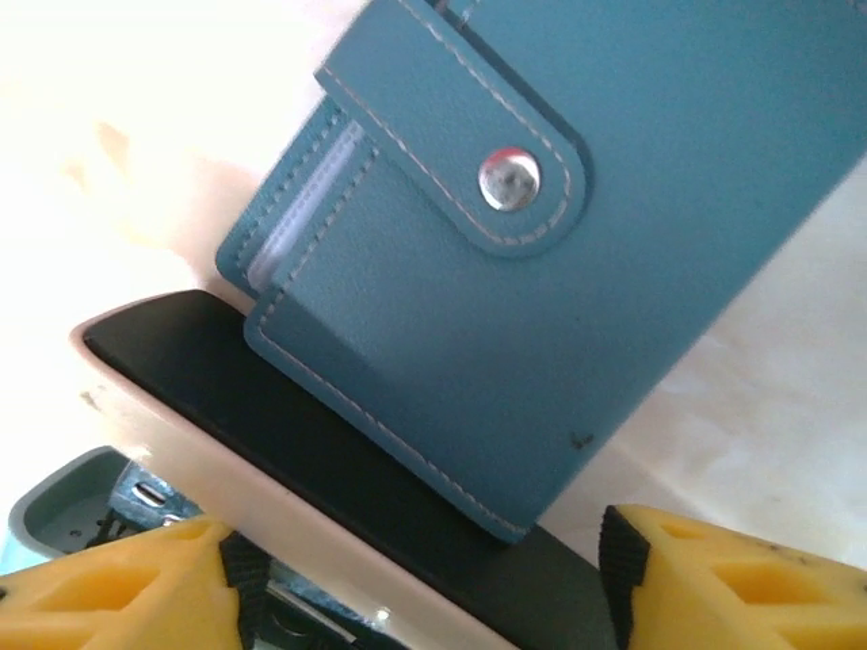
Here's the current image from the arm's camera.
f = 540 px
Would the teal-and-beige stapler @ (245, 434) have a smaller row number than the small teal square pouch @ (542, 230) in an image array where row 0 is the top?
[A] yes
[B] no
[B]
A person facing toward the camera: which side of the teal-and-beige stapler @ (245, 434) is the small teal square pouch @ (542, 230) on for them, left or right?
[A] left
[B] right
[A]
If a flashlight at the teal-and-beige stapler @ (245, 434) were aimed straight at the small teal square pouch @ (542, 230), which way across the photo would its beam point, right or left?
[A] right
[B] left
[A]
